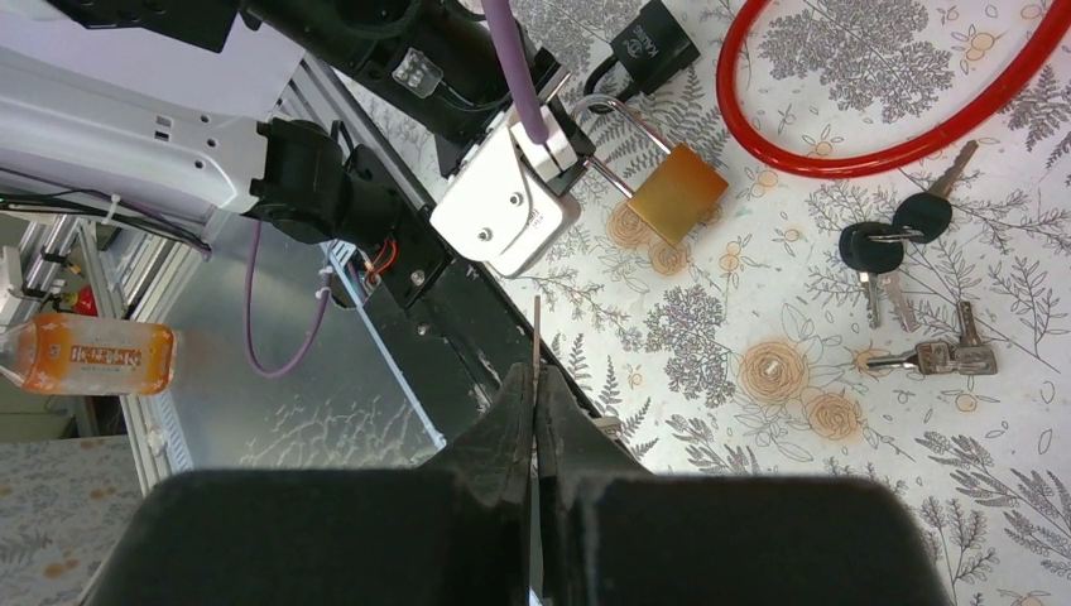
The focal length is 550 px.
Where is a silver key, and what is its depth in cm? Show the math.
Pixel: (891, 278)
Edge pixels: (887, 273), (910, 331)
Apparent size = sqrt((910 - 887)^2 + (331 - 273)^2) = 62 px
Physical size ≈ 3.5 cm
Depth = focal length * physical size / apparent size = 550 * 3.5 / 62 = 31.0 cm
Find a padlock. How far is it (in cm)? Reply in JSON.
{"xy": [675, 198], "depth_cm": 35.8}
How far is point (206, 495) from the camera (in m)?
0.033
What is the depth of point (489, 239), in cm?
22.1
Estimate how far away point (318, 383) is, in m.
0.570
